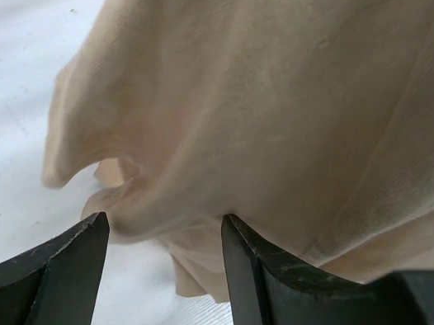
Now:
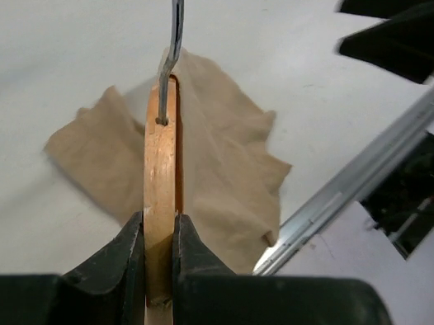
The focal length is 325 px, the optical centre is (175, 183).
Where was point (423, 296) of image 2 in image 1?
out of view
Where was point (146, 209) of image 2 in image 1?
moved
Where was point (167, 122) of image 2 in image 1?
moved
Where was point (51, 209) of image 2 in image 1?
hidden
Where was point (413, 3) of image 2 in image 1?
out of view
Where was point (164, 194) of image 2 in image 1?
moved
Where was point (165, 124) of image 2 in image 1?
moved
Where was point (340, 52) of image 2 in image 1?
out of view
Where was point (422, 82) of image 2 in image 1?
out of view
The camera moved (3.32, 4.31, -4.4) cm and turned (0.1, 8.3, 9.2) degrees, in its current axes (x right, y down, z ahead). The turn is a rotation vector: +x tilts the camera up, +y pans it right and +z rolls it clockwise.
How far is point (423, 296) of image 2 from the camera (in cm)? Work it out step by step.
Match in image 1: out of view, so can't triangulate
Depth by eye ≈ 49.4 cm
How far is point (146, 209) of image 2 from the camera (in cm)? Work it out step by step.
Match in image 1: it moved, so can't triangulate
Depth by eye ≈ 11.7 cm
